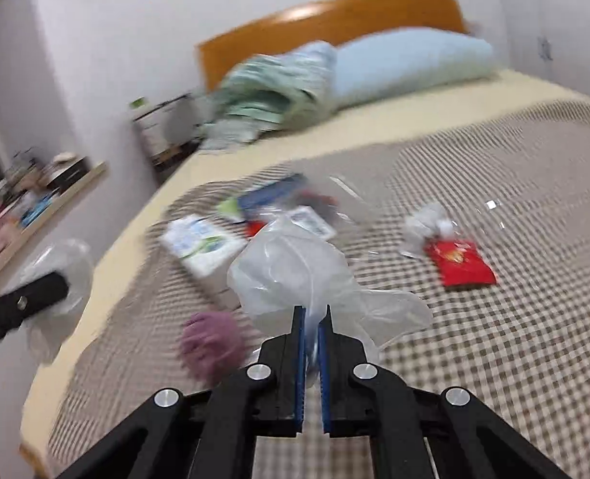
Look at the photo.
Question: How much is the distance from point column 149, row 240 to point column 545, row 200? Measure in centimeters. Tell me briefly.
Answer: Around 76.2 cm, point to point.

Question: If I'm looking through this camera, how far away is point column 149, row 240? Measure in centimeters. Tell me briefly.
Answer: Its depth is about 59.6 cm.

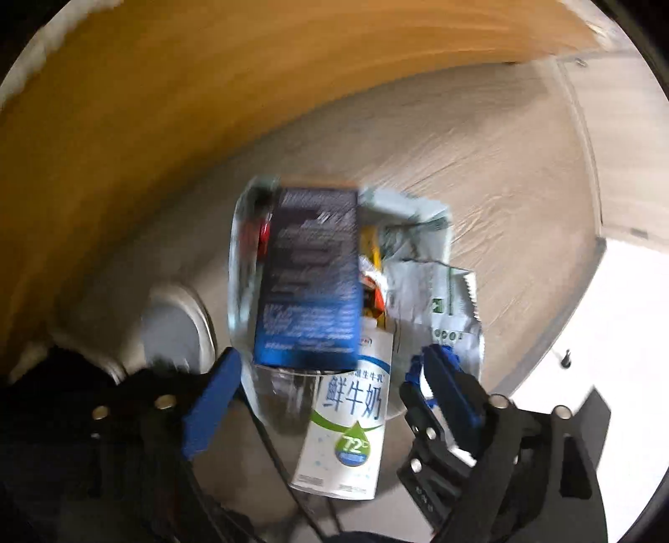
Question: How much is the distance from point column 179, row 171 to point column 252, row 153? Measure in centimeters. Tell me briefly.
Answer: Around 14.6 cm, point to point.

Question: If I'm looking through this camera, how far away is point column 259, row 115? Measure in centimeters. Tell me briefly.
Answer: Its depth is about 20.7 cm.

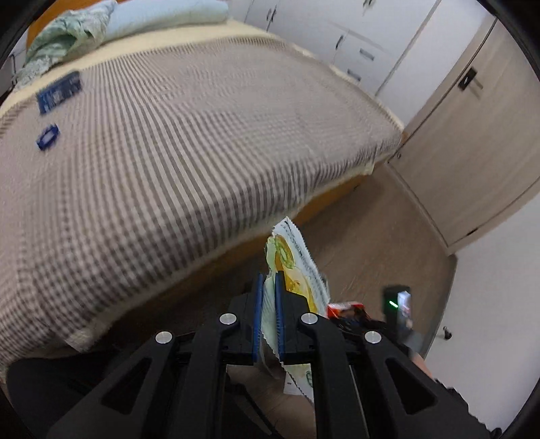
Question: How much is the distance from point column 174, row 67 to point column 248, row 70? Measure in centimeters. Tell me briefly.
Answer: Around 21.1 cm, point to point.

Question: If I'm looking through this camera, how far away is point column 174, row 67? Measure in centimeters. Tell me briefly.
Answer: Its depth is about 39.5 cm.

